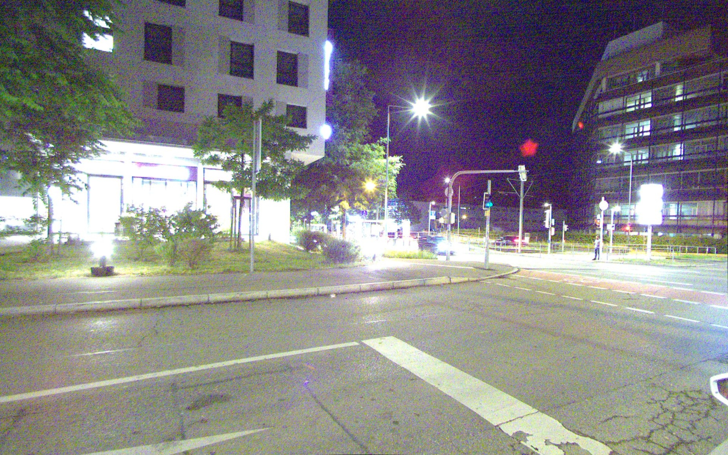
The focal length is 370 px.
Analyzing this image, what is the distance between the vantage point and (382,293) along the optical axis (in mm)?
8102

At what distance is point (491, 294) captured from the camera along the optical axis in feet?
27.5

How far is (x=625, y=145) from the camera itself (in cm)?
5528

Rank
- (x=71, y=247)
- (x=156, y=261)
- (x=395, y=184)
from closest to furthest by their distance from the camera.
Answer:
1. (x=156, y=261)
2. (x=71, y=247)
3. (x=395, y=184)

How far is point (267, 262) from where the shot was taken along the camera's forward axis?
10863mm

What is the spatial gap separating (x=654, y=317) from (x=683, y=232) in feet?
169

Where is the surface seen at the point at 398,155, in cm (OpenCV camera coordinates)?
(278, -635, 3291)

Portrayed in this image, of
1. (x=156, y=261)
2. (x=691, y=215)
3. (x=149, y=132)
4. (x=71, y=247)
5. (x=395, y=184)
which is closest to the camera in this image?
(x=156, y=261)

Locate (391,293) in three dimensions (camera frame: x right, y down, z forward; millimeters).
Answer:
(536, 1330, 8163)

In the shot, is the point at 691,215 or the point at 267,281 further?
the point at 691,215

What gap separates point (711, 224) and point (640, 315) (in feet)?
182

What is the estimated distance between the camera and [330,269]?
405 inches

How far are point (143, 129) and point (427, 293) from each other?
1705 centimetres

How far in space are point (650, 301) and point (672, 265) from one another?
13683mm

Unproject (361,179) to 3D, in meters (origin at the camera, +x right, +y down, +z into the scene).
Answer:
(-0.48, -3.98, 30.60)

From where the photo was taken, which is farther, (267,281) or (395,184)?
(395,184)

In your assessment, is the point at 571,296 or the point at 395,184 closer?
the point at 571,296

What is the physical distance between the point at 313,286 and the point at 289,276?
3.77ft

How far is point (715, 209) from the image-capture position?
152ft

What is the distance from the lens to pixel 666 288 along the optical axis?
1013 cm

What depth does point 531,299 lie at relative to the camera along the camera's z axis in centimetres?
785

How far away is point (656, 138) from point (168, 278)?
2516 inches

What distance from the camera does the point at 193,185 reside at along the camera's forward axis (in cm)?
1956
